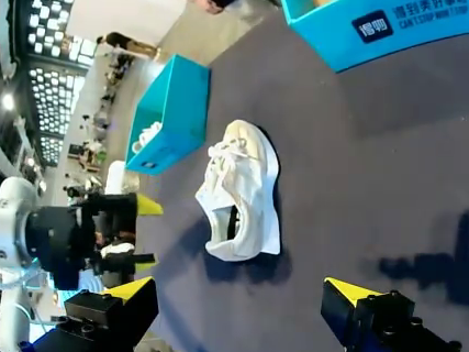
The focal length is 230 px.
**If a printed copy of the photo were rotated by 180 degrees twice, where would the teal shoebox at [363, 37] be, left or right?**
right

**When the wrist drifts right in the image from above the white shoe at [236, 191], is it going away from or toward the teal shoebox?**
toward

